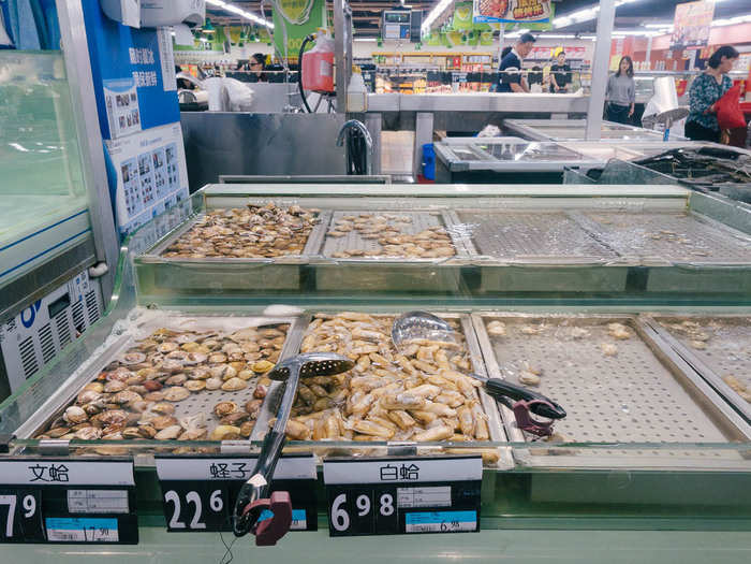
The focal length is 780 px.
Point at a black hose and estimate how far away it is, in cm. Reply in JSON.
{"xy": [300, 70], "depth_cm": 473.9}
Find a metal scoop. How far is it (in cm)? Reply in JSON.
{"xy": [274, 449], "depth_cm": 115.8}
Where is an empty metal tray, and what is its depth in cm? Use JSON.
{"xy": [610, 393], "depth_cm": 154.8}
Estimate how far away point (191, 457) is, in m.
1.232
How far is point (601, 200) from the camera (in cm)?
247.1
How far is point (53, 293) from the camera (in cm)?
246.7
